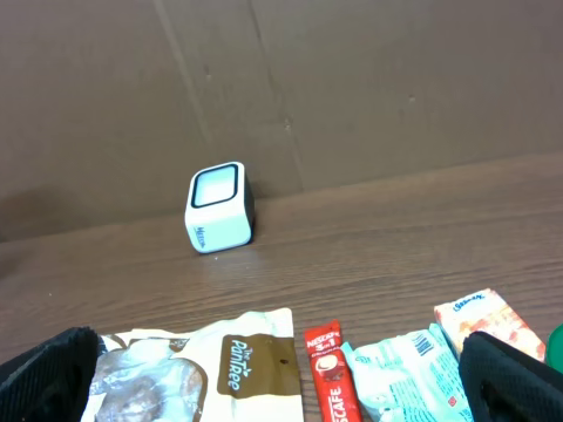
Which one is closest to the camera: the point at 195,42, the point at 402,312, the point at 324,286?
the point at 402,312

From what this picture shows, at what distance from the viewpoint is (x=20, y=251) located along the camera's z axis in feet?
2.608

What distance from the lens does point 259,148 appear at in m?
0.636

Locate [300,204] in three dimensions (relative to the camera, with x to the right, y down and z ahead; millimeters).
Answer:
(31, -10, 612)

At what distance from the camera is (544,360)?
17.8 cm

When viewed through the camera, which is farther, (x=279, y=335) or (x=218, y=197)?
(x=218, y=197)

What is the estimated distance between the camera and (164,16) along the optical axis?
567 millimetres

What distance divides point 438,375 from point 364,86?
417 millimetres

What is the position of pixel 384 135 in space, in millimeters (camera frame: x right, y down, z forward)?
(156, -115, 579)

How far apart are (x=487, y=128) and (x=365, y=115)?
0.173 meters

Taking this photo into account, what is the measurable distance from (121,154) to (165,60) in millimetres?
206

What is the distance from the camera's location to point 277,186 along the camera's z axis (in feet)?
2.175

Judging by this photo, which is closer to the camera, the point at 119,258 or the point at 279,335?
the point at 279,335

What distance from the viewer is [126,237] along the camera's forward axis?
69.9 centimetres

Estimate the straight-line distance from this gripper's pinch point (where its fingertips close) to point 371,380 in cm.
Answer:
20.2

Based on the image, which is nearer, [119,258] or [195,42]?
[195,42]

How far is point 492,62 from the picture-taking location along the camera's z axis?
19.75 inches

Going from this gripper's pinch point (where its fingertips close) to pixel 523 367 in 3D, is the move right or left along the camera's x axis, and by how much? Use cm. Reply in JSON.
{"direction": "right", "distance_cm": 4.7}

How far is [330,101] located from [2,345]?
0.557 metres

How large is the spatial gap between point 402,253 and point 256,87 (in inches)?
13.34

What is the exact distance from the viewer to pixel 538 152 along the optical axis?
1.765 ft

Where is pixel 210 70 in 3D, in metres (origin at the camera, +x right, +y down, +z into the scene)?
(-0.111, -0.219, 0.591)

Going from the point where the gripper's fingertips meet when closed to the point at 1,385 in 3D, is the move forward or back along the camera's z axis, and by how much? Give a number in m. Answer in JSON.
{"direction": "back", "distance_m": 0.030}

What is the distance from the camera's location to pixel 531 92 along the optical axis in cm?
50.8

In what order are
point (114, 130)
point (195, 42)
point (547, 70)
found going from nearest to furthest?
point (547, 70) → point (195, 42) → point (114, 130)

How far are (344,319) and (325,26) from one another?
0.395 meters

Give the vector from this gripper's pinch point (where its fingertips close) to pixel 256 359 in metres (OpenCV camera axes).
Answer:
(-0.021, 0.091, 0.226)
